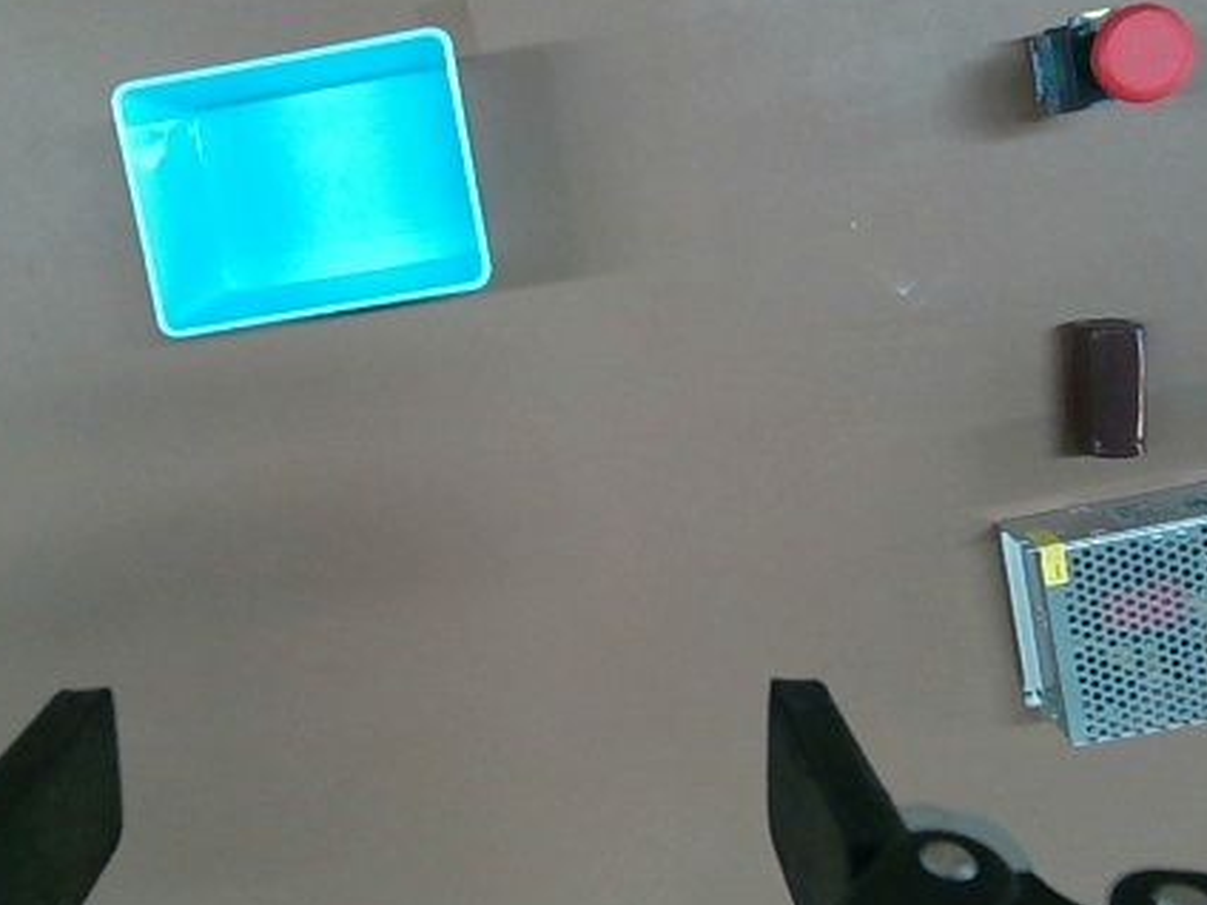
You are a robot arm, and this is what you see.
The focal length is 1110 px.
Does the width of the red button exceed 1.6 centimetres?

Yes.

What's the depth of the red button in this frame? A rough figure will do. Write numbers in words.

Forty-three centimetres.

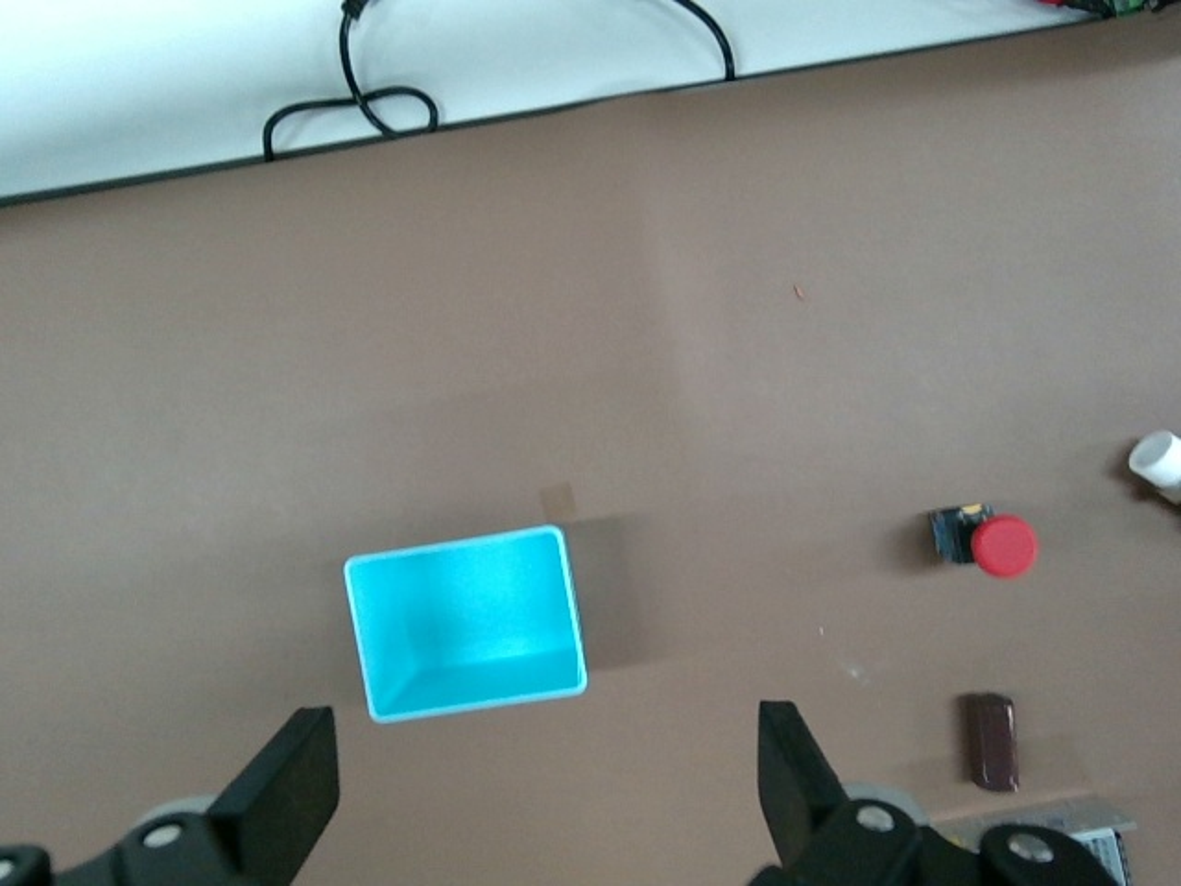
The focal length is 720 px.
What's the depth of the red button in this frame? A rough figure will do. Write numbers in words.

Forty-four centimetres.

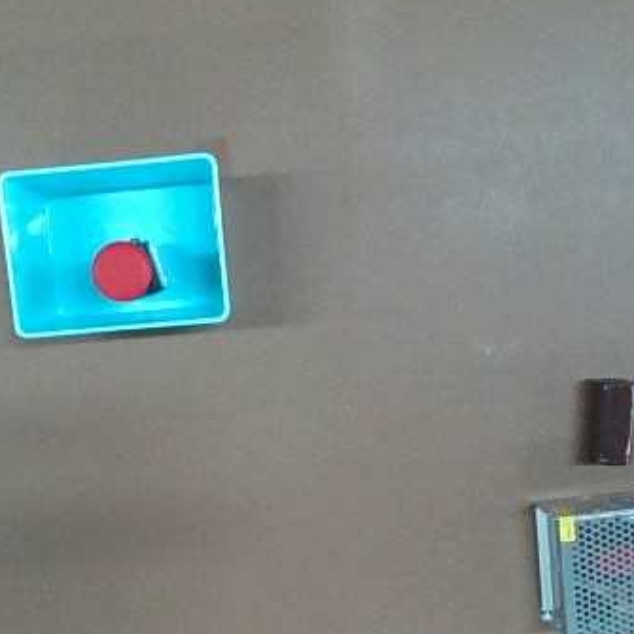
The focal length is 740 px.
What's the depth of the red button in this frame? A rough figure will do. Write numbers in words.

Forty-seven centimetres.

